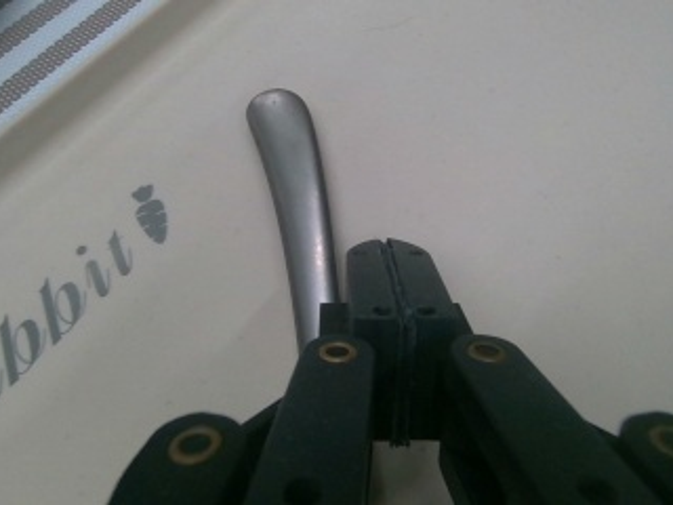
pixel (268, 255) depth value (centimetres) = 12
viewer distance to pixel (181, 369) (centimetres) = 11
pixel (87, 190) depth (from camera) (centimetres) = 13
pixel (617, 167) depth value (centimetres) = 12
